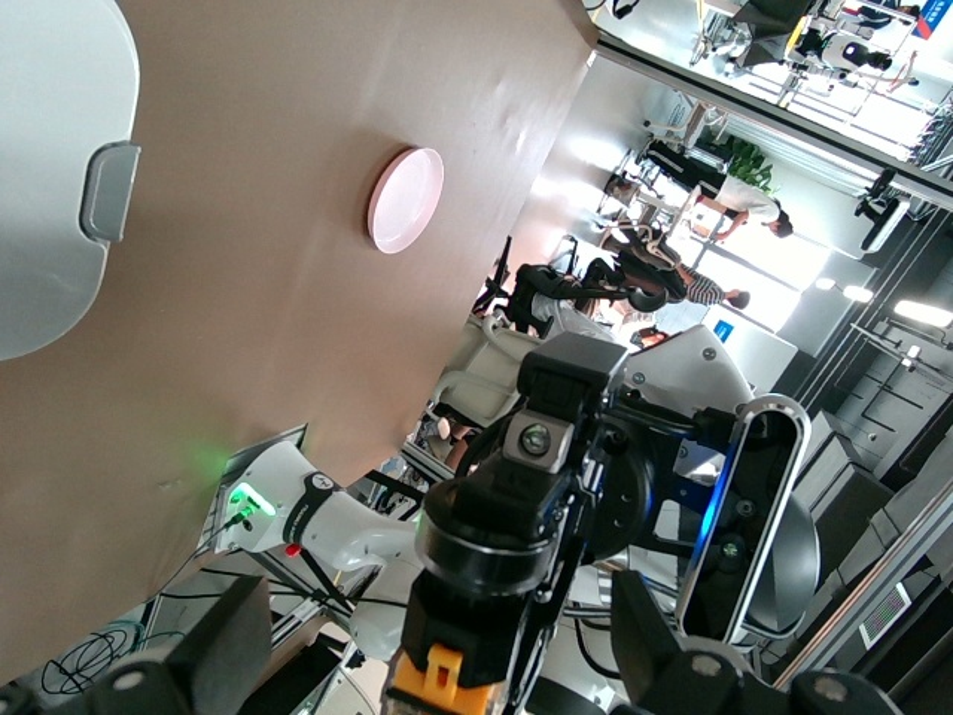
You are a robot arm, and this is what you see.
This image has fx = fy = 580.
<question>If I want the fingers aimed exactly at the orange switch located at (x=441, y=681), how do I shift them without going forward, in meters?</question>
<answer>left by 0.003 and down by 0.044</answer>
<question>What is the depth gap between the gripper fingertips and the orange switch located at (x=441, y=681), along the approach direction only, in meters? Number only.</question>
<answer>0.021</answer>
